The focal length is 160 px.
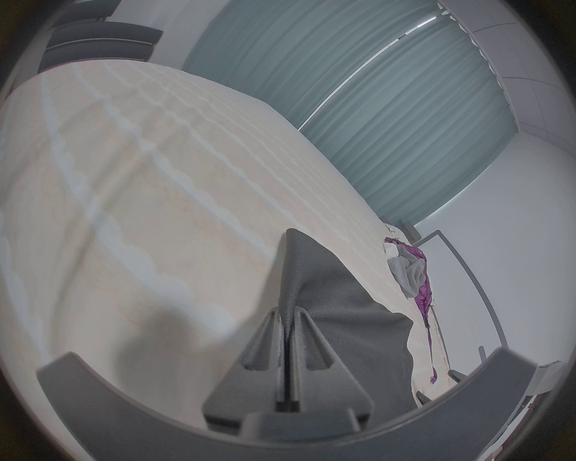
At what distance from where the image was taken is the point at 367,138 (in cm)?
123.0

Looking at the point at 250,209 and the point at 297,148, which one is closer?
the point at 250,209

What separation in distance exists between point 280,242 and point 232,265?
2.60 inches

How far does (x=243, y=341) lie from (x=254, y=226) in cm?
10.2

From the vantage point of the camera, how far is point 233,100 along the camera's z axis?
1.392ft

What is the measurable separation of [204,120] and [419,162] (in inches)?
72.79

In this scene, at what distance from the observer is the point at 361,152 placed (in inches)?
51.77

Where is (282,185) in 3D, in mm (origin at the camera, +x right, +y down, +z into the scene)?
(-8, -74, 250)

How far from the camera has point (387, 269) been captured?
43.7 cm

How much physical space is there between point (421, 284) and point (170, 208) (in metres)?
0.717

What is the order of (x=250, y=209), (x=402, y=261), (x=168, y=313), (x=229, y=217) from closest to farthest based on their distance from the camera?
(x=168, y=313), (x=229, y=217), (x=250, y=209), (x=402, y=261)

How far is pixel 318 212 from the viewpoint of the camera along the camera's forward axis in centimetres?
28.9

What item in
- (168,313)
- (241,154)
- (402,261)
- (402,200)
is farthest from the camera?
(402,200)

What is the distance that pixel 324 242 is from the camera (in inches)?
9.28

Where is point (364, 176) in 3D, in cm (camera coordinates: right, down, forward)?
(79.0, -55.5, 143.9)

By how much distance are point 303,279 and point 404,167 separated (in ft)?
5.846

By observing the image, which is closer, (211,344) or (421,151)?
(211,344)

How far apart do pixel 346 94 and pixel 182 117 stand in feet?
5.008

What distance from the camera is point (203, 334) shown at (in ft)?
0.237

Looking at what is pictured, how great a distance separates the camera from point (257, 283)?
0.389 ft

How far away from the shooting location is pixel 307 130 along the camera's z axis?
4.255ft

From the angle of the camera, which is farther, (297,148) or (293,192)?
(297,148)

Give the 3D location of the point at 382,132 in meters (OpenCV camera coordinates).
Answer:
(0.882, -0.923, 1.160)
